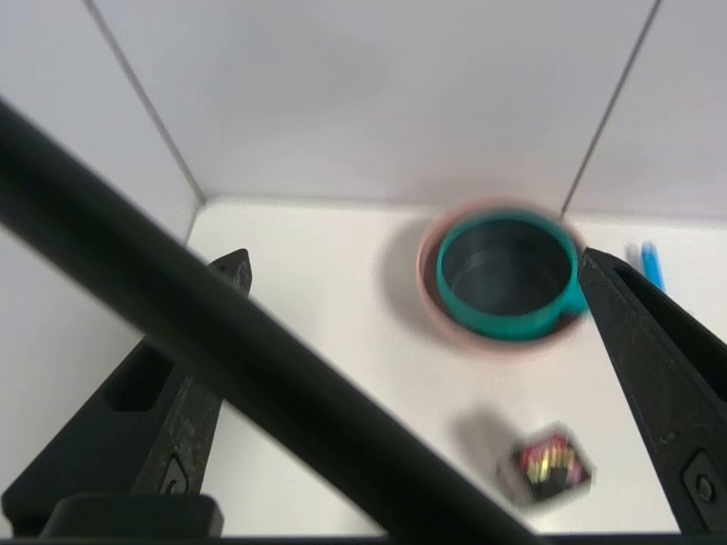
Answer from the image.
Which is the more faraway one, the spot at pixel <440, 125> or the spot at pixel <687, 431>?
the spot at pixel <440, 125>
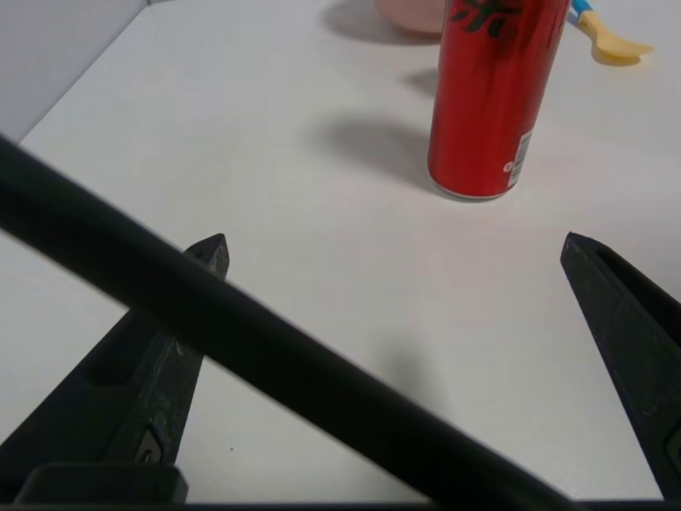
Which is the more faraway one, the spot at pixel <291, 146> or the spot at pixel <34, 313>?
the spot at pixel <291, 146>
